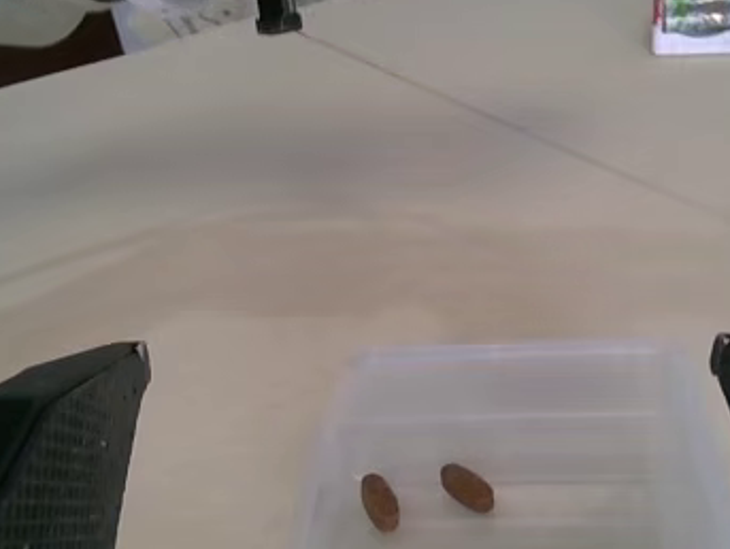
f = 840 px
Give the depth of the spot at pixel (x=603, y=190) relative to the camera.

39.8 cm.

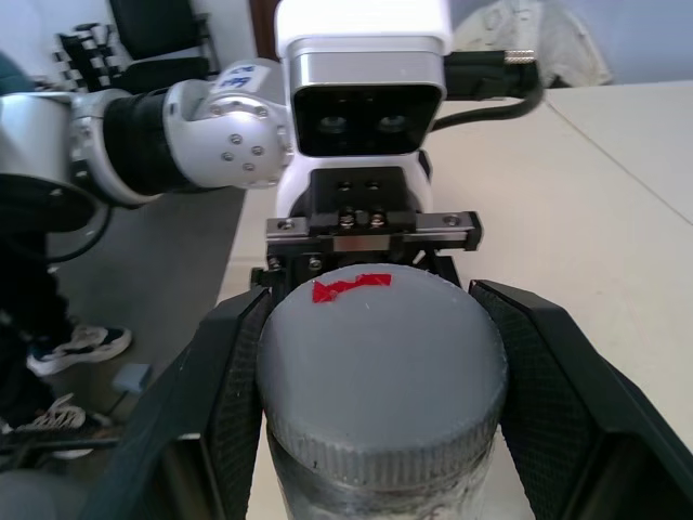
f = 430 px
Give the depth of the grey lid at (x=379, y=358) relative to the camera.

7.6 cm.

